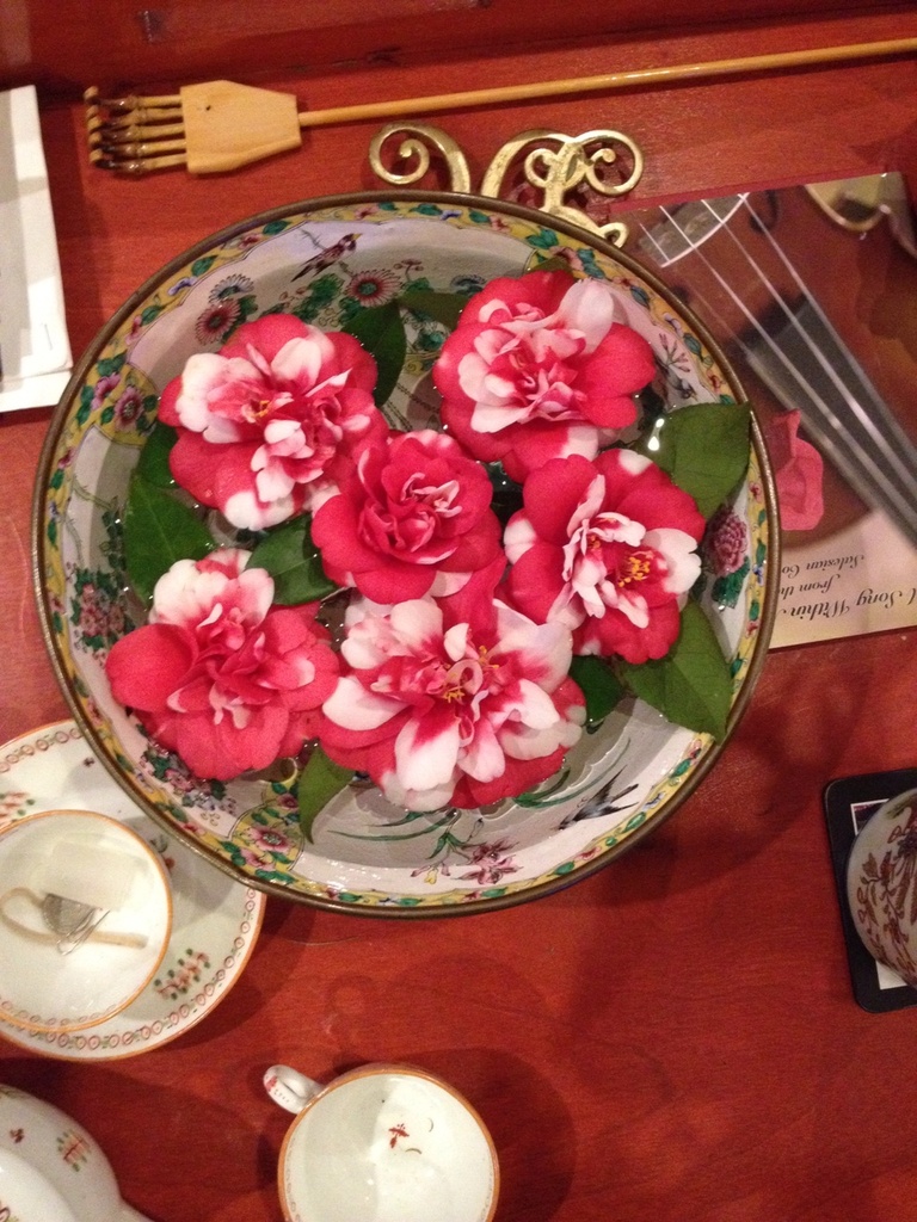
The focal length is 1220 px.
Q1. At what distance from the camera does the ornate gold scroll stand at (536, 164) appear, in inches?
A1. Around 19.1 in.

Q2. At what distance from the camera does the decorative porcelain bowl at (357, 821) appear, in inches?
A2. Around 18.4 in.

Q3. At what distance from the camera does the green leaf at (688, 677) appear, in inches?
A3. Around 17.2 in.

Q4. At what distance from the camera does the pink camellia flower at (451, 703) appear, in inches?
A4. Around 16.3 in.

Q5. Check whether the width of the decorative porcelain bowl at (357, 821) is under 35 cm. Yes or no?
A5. Yes.

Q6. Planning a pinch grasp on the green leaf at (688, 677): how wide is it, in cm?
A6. Around 3.7 cm.

